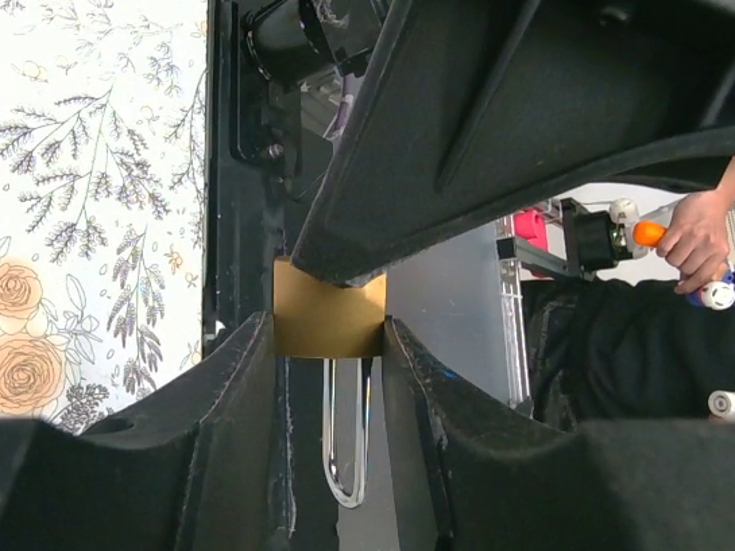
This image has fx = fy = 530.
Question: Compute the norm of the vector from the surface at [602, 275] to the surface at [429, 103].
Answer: 1033mm

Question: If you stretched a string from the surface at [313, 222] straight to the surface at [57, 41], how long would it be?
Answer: 262mm

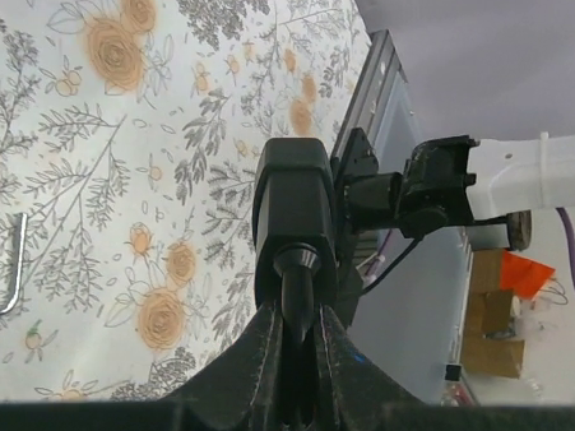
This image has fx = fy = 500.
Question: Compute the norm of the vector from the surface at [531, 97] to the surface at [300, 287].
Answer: 726mm

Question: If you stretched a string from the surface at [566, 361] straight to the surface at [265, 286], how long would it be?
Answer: 2480mm

